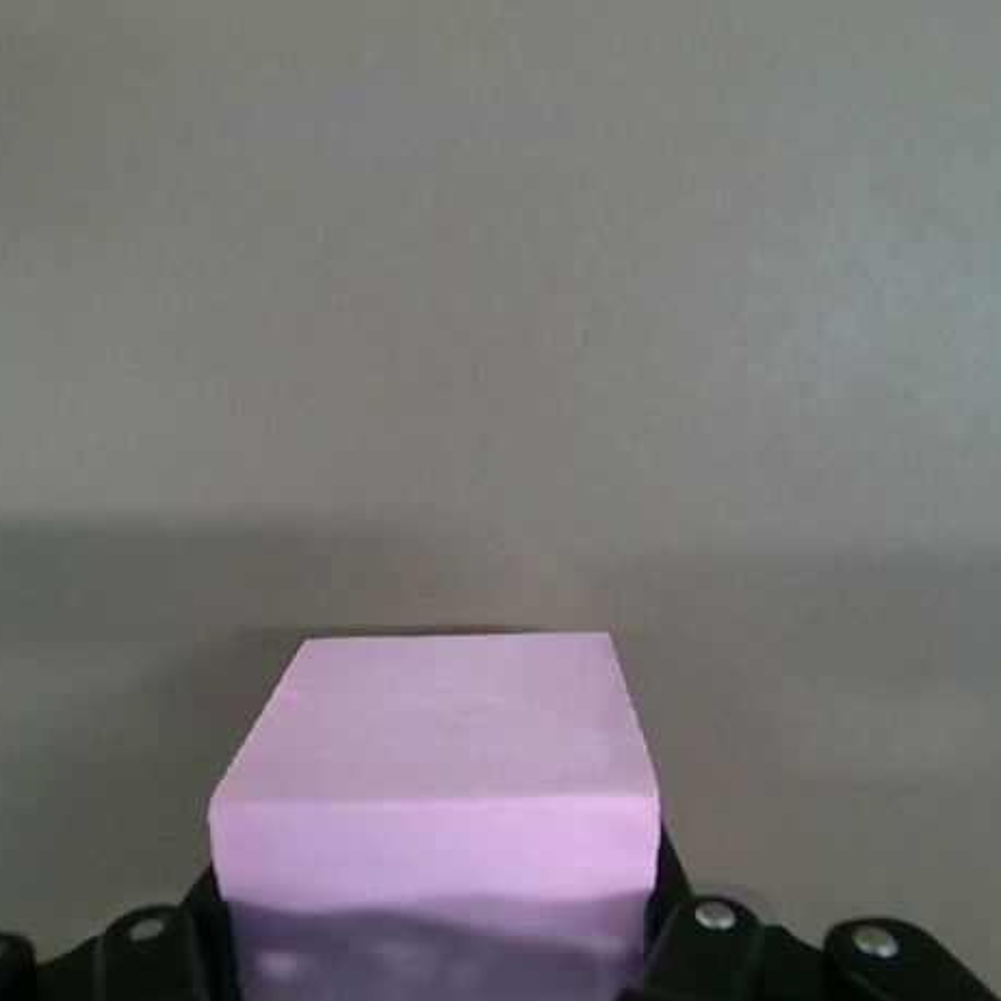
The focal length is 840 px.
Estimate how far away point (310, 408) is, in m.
0.197
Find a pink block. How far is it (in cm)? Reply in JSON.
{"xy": [434, 807], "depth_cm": 10.9}
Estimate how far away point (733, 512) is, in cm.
19.8
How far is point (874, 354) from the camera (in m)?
0.193
